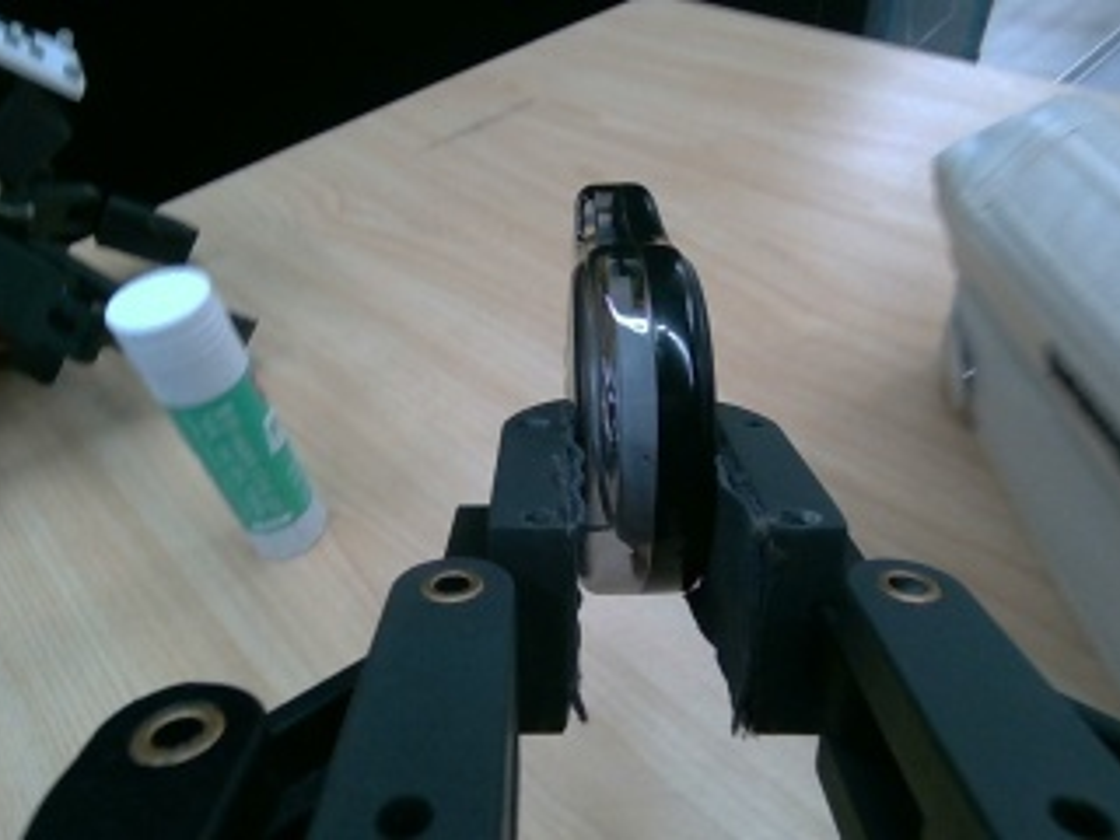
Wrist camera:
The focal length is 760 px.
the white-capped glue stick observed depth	18.0 centimeters
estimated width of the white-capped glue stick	2.3 centimeters
